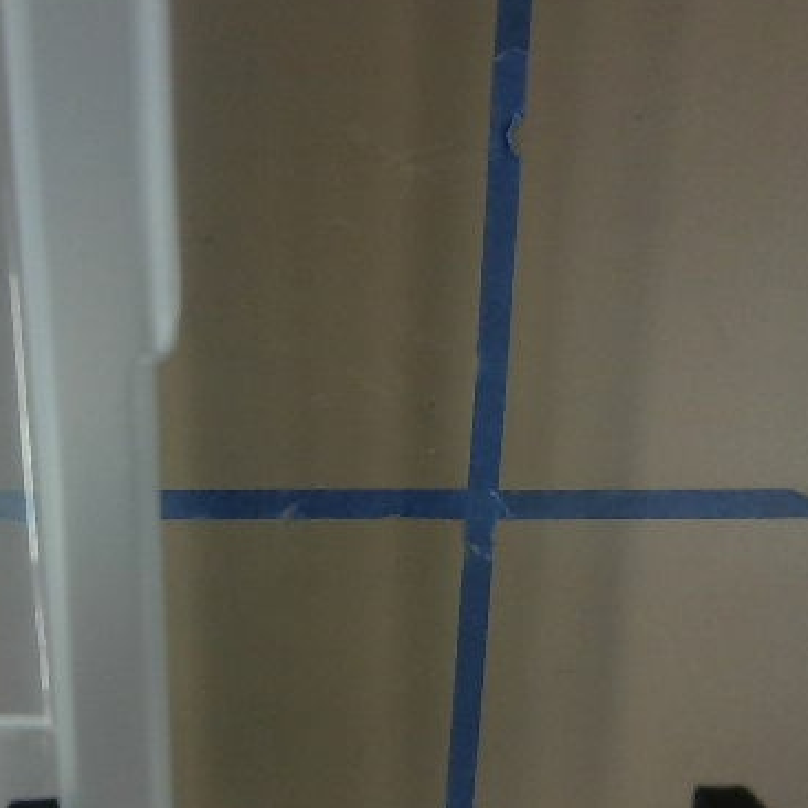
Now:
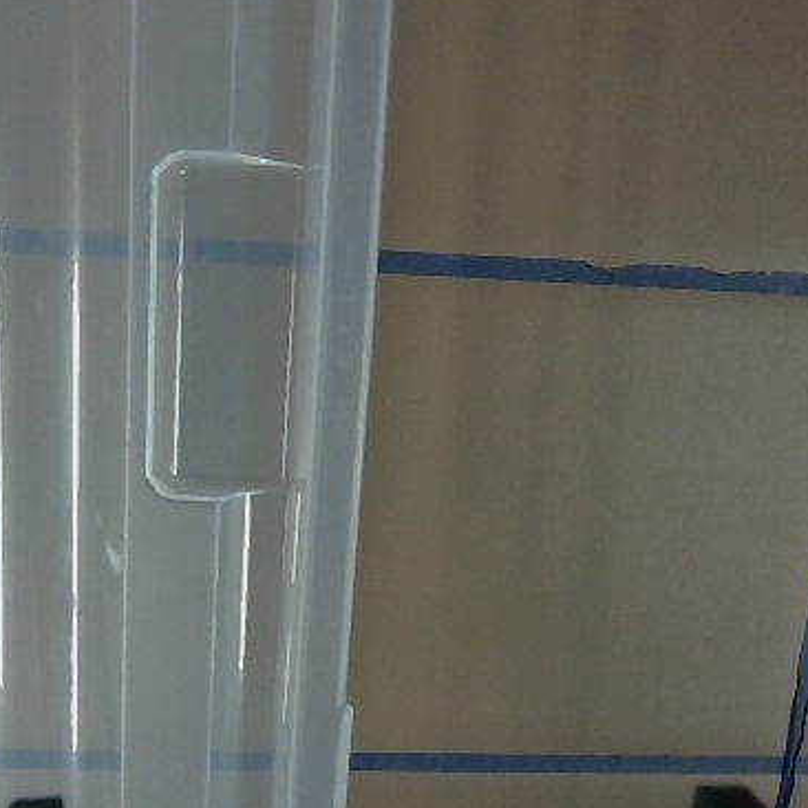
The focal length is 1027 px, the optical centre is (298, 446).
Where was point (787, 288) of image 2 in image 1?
out of view
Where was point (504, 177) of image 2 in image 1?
[685, 389]
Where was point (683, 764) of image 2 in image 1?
out of view
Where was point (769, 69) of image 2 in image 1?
out of view
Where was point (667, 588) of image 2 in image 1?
out of view
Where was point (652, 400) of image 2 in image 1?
out of view
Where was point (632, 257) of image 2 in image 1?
out of view
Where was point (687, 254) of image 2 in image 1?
out of view
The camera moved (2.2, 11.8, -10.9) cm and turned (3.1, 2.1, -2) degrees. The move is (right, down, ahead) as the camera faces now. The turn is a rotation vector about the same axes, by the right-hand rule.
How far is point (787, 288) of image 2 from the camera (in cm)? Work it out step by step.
In image 1: out of view, so can't triangulate
Depth by eye ≈ 45.9 cm
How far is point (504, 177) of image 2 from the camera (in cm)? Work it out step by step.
In image 1: (685, 389)
Lens distortion: small
Without the rotation = (685, 389) rotated by (-3.1, -2.1, 2) degrees = (643, 458)
Parallax in y = 458 - 177 = 281 px
Pixels from centre = 458 - 446 = 12 px
Depth = (focal length * move down - pixels from centre * move ahead) / parallax = (1027 * 11.8 - 12 * (-10.9)) / 281 = (12118.6 - (-130.8)) / 281 = 12249.4 / 281 = 43.6 cm
